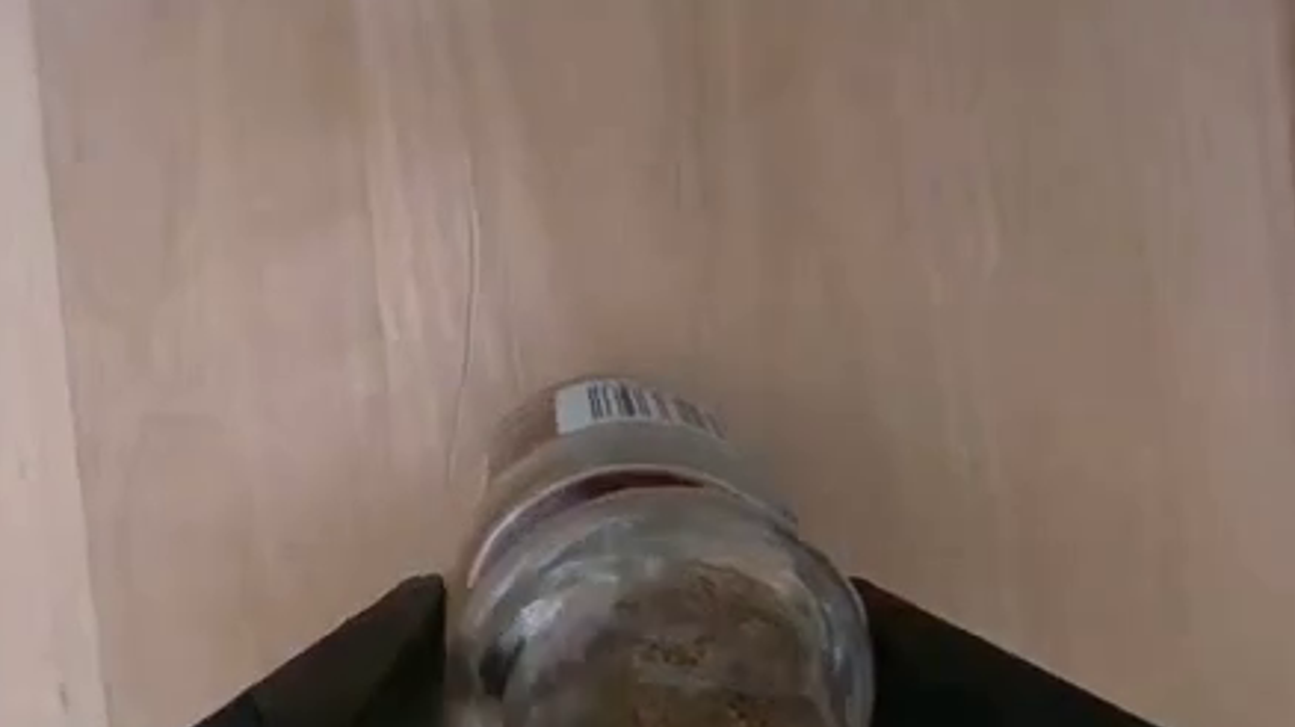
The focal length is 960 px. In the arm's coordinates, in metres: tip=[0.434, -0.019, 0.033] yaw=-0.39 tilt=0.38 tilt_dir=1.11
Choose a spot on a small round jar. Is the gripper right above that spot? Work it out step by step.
Small round jar: at (660, 660)
Going straight down, the gripper lands at: (634, 635)
Gap right in the picture ≈ -0.001 m
Gap up in the picture ≈ 0.002 m
Picture right, in the arm's axes = (cos(yaw), sin(yaw)) = (cos(-0.39), sin(-0.39)) = (0.925, -0.380)
Picture up, in the arm's axes = (-sin(yaw), cos(yaw)) = (0.380, 0.925)
Move = gap right * picture right + gap up * picture up = -0.001 * (0.925, -0.380) + 0.002 * (0.380, 0.925) = (0.000, 0.002) m
Target = tip + move = (0.434, -0.019) + (0.000, 0.002) = (0.434, -0.017) m
Length of the move = sqrt(0.000^2 + 0.002^2) = 0.002 m
Lined up (within 0.02 m)? 0.002 < 0.02, so yes
